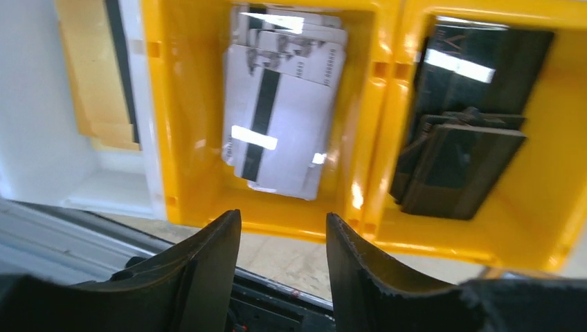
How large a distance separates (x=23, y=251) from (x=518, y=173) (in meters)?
0.48

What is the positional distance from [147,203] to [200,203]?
2.33 inches

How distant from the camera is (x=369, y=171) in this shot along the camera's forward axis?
0.16 m

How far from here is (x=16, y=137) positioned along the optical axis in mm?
193

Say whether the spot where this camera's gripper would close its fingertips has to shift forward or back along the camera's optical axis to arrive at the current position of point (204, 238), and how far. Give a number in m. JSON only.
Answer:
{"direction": "back", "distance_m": 0.046}

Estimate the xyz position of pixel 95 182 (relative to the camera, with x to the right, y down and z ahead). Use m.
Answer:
(-0.174, 0.012, 0.253)

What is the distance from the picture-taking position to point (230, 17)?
19.9cm

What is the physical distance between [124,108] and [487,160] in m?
0.27

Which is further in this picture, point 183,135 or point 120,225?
point 120,225

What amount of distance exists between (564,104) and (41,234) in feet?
1.53

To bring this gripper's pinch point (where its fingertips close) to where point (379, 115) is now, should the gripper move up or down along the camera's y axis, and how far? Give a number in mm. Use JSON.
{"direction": "up", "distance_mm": 51}

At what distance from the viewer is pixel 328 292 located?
0.31 meters

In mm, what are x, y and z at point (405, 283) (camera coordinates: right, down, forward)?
(24, 26, 66)

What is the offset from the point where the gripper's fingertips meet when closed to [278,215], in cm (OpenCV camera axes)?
(-0.7, 1.2, 8.4)

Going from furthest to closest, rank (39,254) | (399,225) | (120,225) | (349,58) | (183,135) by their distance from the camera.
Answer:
1. (39,254)
2. (120,225)
3. (399,225)
4. (349,58)
5. (183,135)

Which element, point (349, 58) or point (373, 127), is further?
point (349, 58)

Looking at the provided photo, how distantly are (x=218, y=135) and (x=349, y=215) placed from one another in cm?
11.8

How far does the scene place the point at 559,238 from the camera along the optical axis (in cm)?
16.6

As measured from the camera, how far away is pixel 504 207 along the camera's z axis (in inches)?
8.22

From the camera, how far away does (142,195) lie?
24.6cm

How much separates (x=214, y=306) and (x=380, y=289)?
58 mm

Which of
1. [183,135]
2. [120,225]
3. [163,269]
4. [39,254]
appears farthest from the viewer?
[39,254]

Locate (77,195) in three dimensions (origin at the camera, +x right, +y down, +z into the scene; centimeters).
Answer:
(-18.0, 2.2, 24.0)

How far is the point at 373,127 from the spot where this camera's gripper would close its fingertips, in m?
0.06

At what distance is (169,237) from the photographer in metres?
0.30

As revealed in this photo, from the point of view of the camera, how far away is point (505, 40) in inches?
7.17
